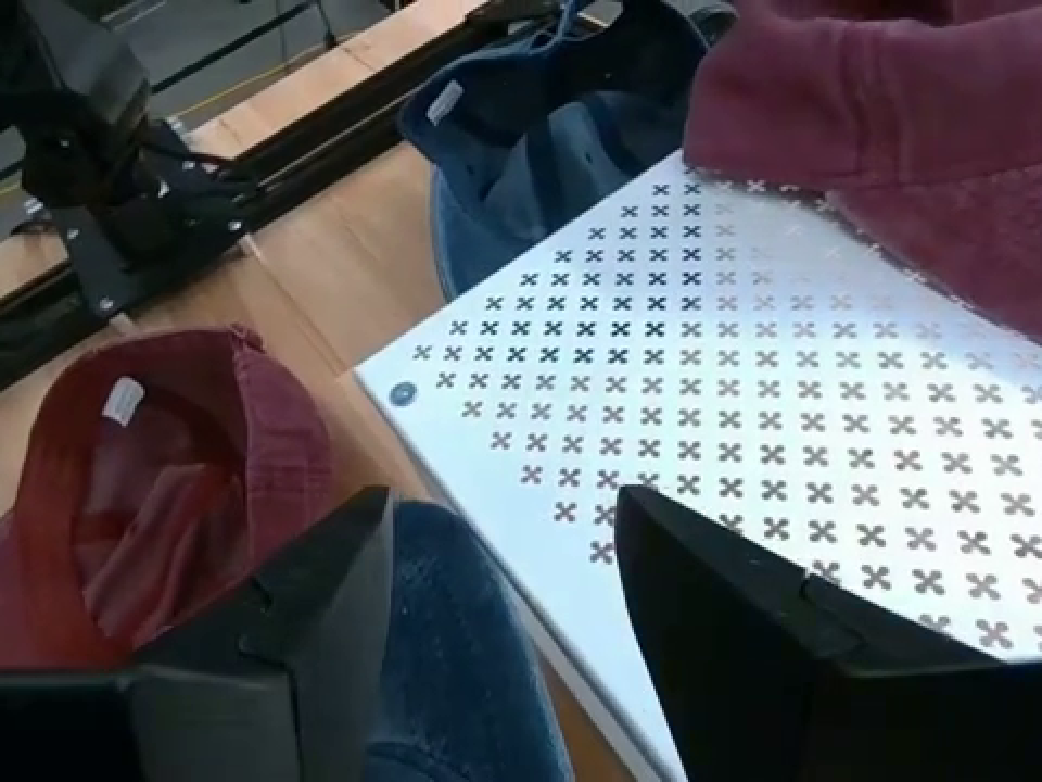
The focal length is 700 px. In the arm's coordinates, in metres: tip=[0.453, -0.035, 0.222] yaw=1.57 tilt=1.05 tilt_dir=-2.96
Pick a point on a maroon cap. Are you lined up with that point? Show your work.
Maroon cap: pixel (176, 478)
Where the gripper would land if lowered straight down: (595, 674)
Offset right in the picture ≈ -0.224 m
Offset up in the picture ≈ 0.147 m
Picture right, in the arm's axes = (cos(yaw), sin(yaw)) = (cos(1.57), sin(1.57)) = (0.001, 1.000)
Picture up, in the arm's axes = (-sin(yaw), cos(yaw)) = (-1.000, 0.001)
Move = offset right × picture right + offset up × picture up = -0.224 × (0.001, 1.000) + 0.147 × (-1.000, 0.001) = (-0.147, -0.224) m
Goal = tip + move = (0.453, -0.035) + (-0.147, -0.224) = (0.306, -0.259) m
Length of the move = √((-0.147)² + (-0.224)²) = 0.268 m
Lined up (within 0.02 m)? 0.268 ≥ 0.02, so no
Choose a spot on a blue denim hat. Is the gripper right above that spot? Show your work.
Blue denim hat: pixel (528, 159)
Where the gripper would land if lowered straight down: (595, 674)
Offset right in the picture ≈ -0.012 m
Offset up in the picture ≈ 0.359 m
Picture right, in the arm's axes = (cos(yaw), sin(yaw)) = (cos(1.57), sin(1.57)) = (0.001, 1.000)
Picture up, in the arm's axes = (-sin(yaw), cos(yaw)) = (-1.000, 0.001)
Move = offset right × picture right + offset up × picture up = -0.012 × (0.001, 1.000) + 0.359 × (-1.000, 0.001) = (-0.359, -0.012) m
Goal = tip + move = (0.453, -0.035) + (-0.359, -0.012) = (0.094, -0.047) m
Length of the move = √((-0.359)² + (-0.012)²) = 0.359 m
Lined up (within 0.02 m)? 0.359 ≥ 0.02, so no
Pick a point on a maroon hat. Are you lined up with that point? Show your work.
Maroon hat: pixel (928, 107)
Where the gripper would land if lowered straight down: (595, 674)
Offset right in the picture ≈ 0.112 m
Offset up in the picture ≈ 0.122 m
Picture right, in the arm's axes = (cos(yaw), sin(yaw)) = (cos(1.57), sin(1.57)) = (0.001, 1.000)
Picture up, in the arm's axes = (-sin(yaw), cos(yaw)) = (-1.000, 0.001)
Move = offset right × picture right + offset up × picture up = 0.112 × (0.001, 1.000) + 0.122 × (-1.000, 0.001) = (-0.122, 0.112) m
Goal = tip + move = (0.453, -0.035) + (-0.122, 0.112) = (0.331, 0.077) m
Length of the move = √((-0.122)² + 0.112²) = 0.166 m
Lined up (within 0.02 m)? 0.166 ≥ 0.02, so no
